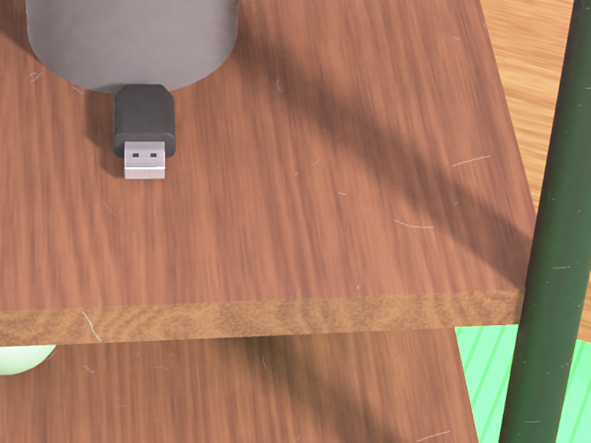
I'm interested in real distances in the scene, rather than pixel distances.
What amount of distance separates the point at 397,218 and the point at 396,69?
0.228 feet

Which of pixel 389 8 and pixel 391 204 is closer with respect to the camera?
pixel 391 204

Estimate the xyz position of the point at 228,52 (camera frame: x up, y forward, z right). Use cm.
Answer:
(5.5, 67.6, -2.2)

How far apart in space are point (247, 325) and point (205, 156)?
0.063 meters

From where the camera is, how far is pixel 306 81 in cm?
66.9

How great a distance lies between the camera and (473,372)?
1.132 m

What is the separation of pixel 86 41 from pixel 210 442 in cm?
15.9

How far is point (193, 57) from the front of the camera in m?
0.659

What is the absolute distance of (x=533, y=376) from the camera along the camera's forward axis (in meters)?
0.622

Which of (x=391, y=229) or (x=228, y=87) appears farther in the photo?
(x=228, y=87)

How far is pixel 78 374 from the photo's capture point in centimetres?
75.0

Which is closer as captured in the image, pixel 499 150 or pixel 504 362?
pixel 499 150

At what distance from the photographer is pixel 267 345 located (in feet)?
2.506

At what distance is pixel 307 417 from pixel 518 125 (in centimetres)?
78.6

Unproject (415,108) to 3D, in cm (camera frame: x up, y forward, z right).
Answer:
(3.6, 66.2, 3.8)

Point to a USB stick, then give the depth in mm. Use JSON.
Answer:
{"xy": [144, 129], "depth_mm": 634}

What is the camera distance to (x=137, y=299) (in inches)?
23.51

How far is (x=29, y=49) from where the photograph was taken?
26.57 inches
